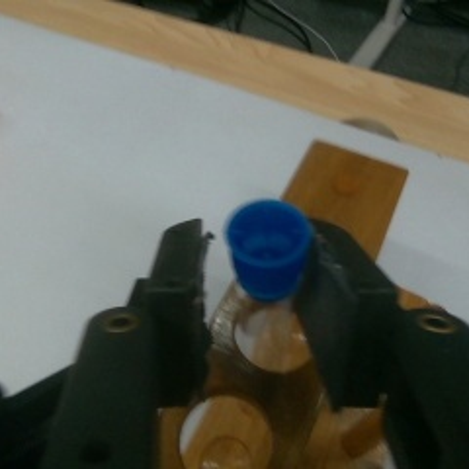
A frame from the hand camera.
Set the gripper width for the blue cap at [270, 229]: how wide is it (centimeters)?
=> Roughly 1.4 centimeters.
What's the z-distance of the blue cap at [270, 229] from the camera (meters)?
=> Roughly 0.077 meters.
